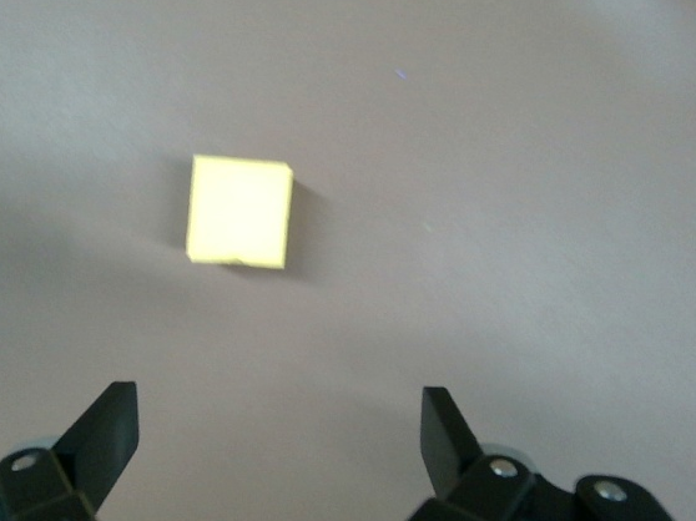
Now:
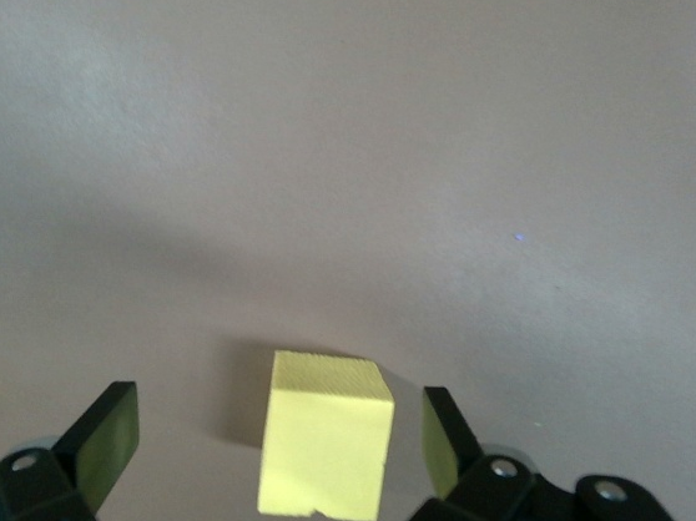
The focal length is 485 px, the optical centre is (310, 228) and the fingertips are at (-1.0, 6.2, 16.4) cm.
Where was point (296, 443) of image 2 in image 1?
[213, 199]
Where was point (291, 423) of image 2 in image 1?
[209, 185]
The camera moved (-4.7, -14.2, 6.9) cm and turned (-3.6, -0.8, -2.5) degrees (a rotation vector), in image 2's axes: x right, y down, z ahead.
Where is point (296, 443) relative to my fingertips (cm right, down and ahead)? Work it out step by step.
Same point in image 1: (213, 199)
Lens distortion: small
Corrected for the turn = (213, 199) rotated by (3.6, 0.8, 2.5) degrees = (221, 164)
Parallax in y = 164 - 443 = -279 px
Pixels from centre = 164 - 228 = -64 px
Depth = (focal length * move down - pixels from centre * move ahead) / parallax = (485 * (-14.2) - (-64) * 6.9) / (-279) = (-6887 - (-441.6)) / (-279) = -6445.4 / (-279) = 23.1 cm
Right of the camera = (x - centre x) * depth / focal length = (296 - 310) * 23.1 / 485 = -0.7 cm
Down from the camera = (y - centre y) * depth / focal length = (443 - 228) * 23.1 / 485 = 10.2 cm
Offset = (right, down, depth) - fingertips = (-0.7, 10.2, 23.1) - (-1.0, 6.2, 16.4) = (0.3, 4.0, 6.7) cm
Between the fingers? no
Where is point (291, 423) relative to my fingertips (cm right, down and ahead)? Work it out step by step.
Same point in image 1: (209, 185)
Lens distortion: small
Corrected for the turn = (209, 185) rotated by (3.6, 0.8, 2.5) degrees = (218, 150)
Parallax in y = 150 - 423 = -273 px
Pixels from centre = 150 - 228 = -78 px
Depth = (focal length * move down - pixels from centre * move ahead) / parallax = (485 * (-14.2) - (-78) * 6.9) / (-273) = (-6887 - (-538.2)) / (-273) = -6348.8 / (-273) = 23.3 cm
Right of the camera = (x - centre x) * depth / focal length = (291 - 310) * 23.3 / 485 = -0.9 cm
Down from the camera = (y - centre y) * depth / focal length = (423 - 228) * 23.3 / 485 = 9.4 cm
Offset = (right, down, depth) - fingertips = (-0.9, 9.4, 23.3) - (-1.0, 6.2, 16.4) = (0.1, 3.2, 6.9) cm
Between the fingers? no
